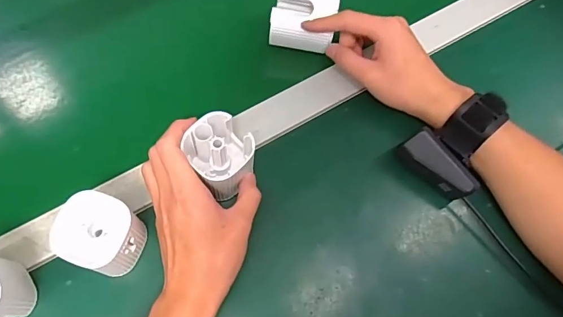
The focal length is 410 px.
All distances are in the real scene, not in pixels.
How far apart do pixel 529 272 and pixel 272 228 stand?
8.92 inches

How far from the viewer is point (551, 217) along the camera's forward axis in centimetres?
36.4

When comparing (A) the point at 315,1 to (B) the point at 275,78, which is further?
(B) the point at 275,78

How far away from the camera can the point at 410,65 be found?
376mm

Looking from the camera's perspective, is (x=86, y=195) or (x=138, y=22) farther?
(x=138, y=22)

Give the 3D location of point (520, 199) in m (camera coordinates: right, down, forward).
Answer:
(0.207, 0.036, 0.381)

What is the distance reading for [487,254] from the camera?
38.5cm

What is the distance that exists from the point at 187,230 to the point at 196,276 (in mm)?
34

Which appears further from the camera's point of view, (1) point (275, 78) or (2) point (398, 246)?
(1) point (275, 78)

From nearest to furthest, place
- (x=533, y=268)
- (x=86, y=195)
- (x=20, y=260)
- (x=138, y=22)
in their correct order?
(x=86, y=195), (x=20, y=260), (x=533, y=268), (x=138, y=22)

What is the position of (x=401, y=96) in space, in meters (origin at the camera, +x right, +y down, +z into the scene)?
(0.107, -0.056, 0.384)

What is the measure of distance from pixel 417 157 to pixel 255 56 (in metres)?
0.250

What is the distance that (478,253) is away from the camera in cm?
38.5

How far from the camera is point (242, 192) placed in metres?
0.337

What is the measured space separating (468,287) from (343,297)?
0.365 feet

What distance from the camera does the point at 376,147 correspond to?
0.413 meters

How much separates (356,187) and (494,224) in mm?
127

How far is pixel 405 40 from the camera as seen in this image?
1.238 feet

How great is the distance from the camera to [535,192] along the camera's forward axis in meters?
0.373

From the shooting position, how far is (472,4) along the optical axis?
0.493 m

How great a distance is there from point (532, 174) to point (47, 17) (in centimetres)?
51.7

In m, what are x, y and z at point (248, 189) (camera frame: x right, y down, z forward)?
(-0.029, 0.026, 0.340)

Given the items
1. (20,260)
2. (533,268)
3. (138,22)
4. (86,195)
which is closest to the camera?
(86,195)
